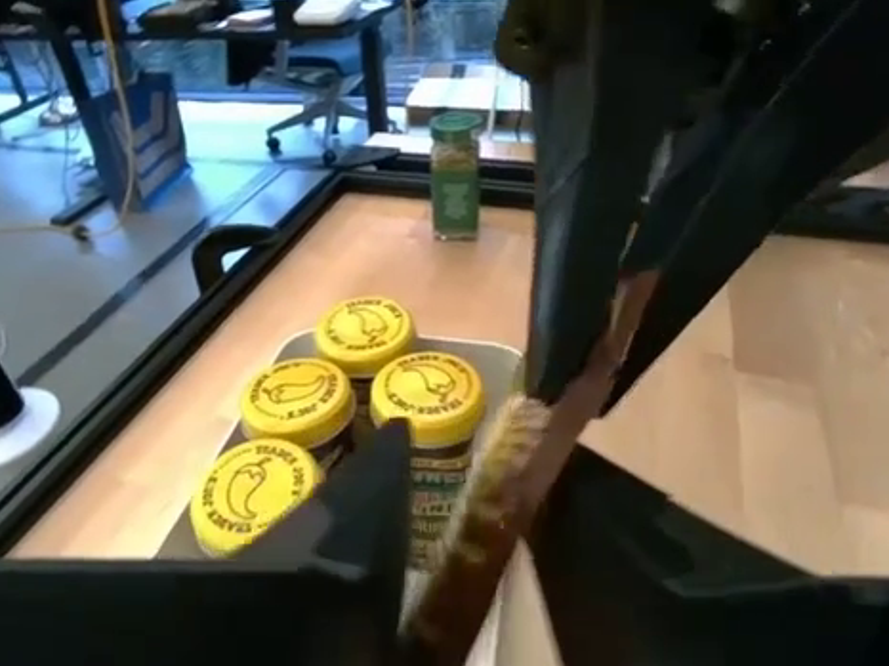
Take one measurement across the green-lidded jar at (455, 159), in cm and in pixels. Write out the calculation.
Actual span ≈ 11.1 cm
Opposite edges: (455, 113), (455, 239)
Apparent span = 239 − 113 = 126 px
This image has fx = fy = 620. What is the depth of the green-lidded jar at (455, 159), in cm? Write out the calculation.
Depth = focal length × actual span / apparent span = 620 × 11.1 / 126 = 54.6 cm
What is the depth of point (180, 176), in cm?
305.0
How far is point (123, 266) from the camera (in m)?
2.433
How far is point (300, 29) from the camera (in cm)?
183.5
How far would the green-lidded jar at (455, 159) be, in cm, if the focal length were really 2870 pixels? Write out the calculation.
Depth = focal length × actual span / apparent span = 2870 × 11.1 / 126 = 252.8 cm
